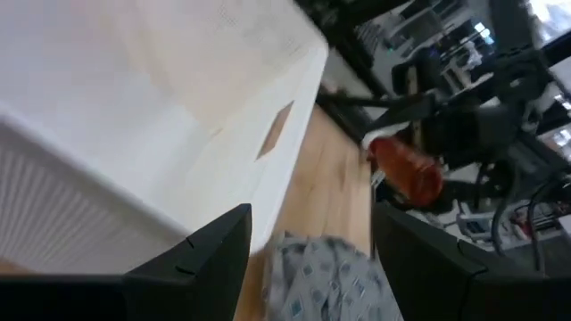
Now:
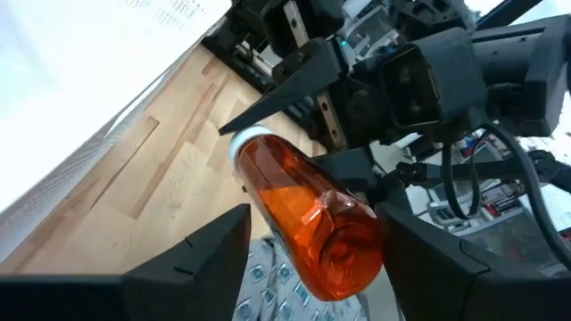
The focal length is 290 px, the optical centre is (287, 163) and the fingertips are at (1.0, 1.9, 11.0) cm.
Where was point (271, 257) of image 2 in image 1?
[333, 254]
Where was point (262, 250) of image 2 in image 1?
[325, 247]
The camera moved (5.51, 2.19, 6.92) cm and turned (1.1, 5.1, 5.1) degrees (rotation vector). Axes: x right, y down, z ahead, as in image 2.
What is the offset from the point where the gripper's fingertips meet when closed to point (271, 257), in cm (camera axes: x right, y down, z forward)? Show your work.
Same point in image 1: (333, 254)
Lens distortion: small
Without the rotation = (333, 254) rotated by (-1.1, -5.1, -5.1) degrees = (315, 256)
Parallax in x = 315 - 271 = 44 px
Pixels from centre = 315 - 287 = 28 px
Depth = (focal length * move right - pixels from centre * move ahead) / parallax = (290 * 5.51 - 28 * 6.92) / 44 = (1597.9 - 193.76) / 44 = 1404.14 / 44 = 31.9 cm
Right of the camera = (x - centre x) * depth / focal length = (271 - 287) * 31.9 / 290 = -1.8 cm
Down from the camera = (y - centre y) * depth / focal length = (257 - 163) * 31.9 / 290 = 10.3 cm
From the fingertips = (right, down, depth) - fingertips = (-1.8, 10.3, 31.9) - (1.0, 1.9, 11.0) = (-2.8, 8.4, 20.9) cm
Would the fingertips close on that exact spot? no
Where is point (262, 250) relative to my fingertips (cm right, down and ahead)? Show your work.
Same point in image 1: (325, 247)
Lens distortion: small
Without the rotation = (325, 247) rotated by (-1.1, -5.1, -5.1) degrees = (307, 250)
Parallax in x = 307 - 262 = 45 px
Pixels from centre = 307 - 287 = 20 px
Depth = (focal length * move right - pixels from centre * move ahead) / parallax = (290 * 5.51 - 20 * 6.92) / 45 = (1597.9 - 138.4) / 45 = 1459.5 / 45 = 32.4 cm
Right of the camera = (x - centre x) * depth / focal length = (262 - 287) * 32.4 / 290 = -2.8 cm
Down from the camera = (y - centre y) * depth / focal length = (250 - 163) * 32.4 / 290 = 9.7 cm
From the fingertips = (right, down, depth) - fingertips = (-2.8, 9.7, 32.4) - (1.0, 1.9, 11.0) = (-3.8, 7.8, 21.4) cm
Would the fingertips close on that exact spot? no
